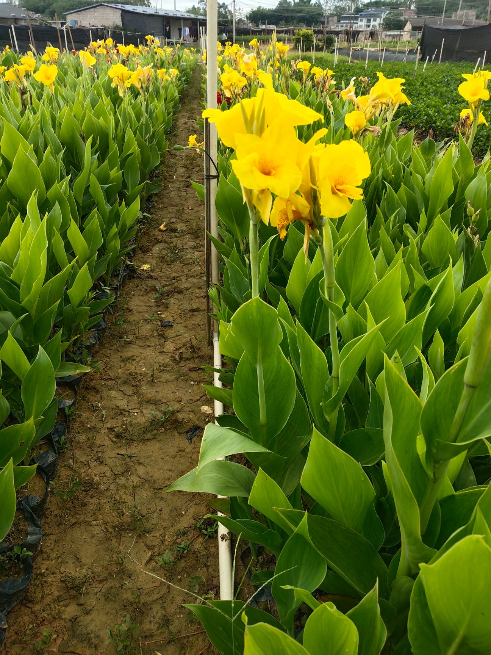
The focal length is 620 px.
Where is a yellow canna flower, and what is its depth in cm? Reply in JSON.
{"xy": [260, 117], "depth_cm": 71.3}
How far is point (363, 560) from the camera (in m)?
0.82
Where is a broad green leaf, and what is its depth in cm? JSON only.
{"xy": [405, 466], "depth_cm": 77.0}
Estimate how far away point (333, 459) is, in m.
0.79
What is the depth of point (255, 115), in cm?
71.4
